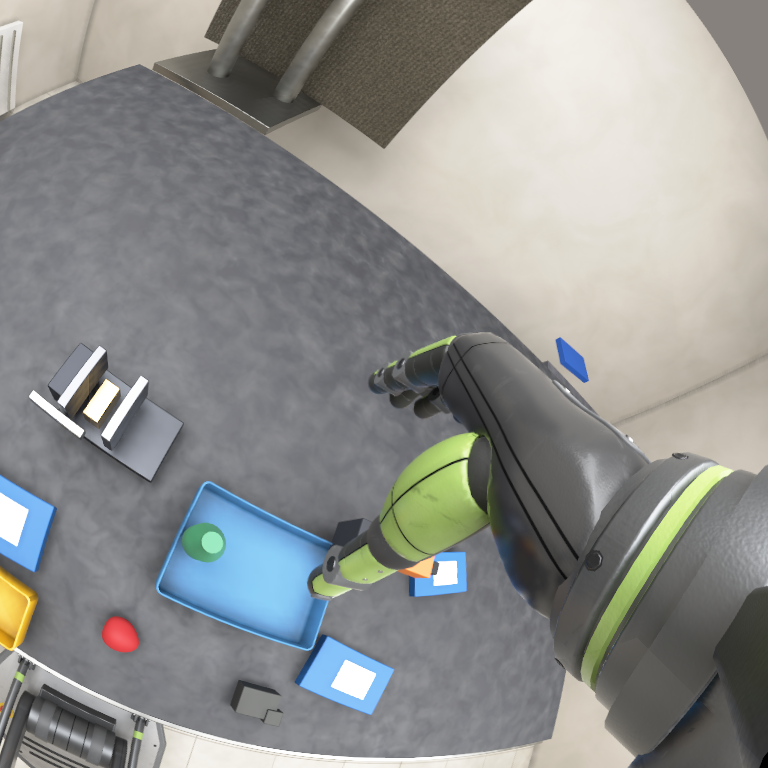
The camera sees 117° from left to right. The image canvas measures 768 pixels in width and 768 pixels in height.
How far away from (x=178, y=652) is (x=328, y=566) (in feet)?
1.361

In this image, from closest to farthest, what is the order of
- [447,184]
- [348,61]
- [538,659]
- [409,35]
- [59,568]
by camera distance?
[59,568] → [538,659] → [409,35] → [348,61] → [447,184]

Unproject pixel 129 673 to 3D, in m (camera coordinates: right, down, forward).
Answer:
(-0.318, 0.361, 0.291)

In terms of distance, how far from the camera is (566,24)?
850 mm

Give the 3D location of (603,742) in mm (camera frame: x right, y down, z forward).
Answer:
(1220, 1993, 1132)

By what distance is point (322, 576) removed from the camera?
0.144m

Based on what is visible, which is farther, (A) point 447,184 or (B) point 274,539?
(A) point 447,184

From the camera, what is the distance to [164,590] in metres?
0.366

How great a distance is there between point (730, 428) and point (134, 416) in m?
2.802

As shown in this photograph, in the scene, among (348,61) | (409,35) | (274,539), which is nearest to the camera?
(274,539)

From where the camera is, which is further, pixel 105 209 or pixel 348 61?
pixel 348 61

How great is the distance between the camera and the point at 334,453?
61.0 centimetres

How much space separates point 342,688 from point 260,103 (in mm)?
1448

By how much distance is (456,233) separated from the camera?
1.784 m

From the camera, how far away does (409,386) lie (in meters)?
0.185

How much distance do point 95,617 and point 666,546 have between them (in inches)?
21.35

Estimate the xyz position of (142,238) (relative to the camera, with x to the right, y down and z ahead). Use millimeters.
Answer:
(-424, -256, 531)

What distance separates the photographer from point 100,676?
0.265 meters

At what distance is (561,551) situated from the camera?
64mm

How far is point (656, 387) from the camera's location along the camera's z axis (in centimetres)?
212.6

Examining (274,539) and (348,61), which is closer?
(274,539)

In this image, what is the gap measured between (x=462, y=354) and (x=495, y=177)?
1728 millimetres

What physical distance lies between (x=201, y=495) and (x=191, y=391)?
154mm
